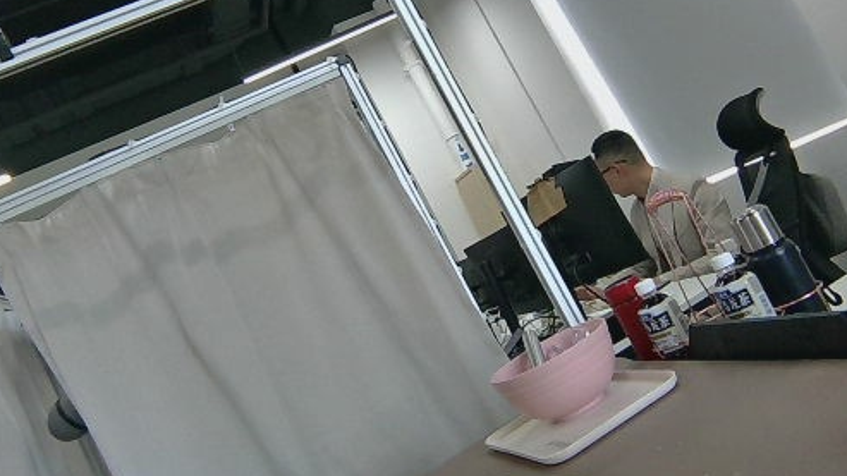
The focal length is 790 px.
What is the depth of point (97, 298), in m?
1.834
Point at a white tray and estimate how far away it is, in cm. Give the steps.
Position in the image: (548, 442)
Edges: (511, 453), (675, 375)
Apparent size = √((675 − 511)² + (453 − 375)²) = 182 px
Real size ≈ 25.7 cm
Depth = focal length × real size ÷ apparent size = 790 × 25.7 ÷ 182 = 111.6 cm
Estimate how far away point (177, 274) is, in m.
1.879
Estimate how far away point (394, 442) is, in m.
1.875
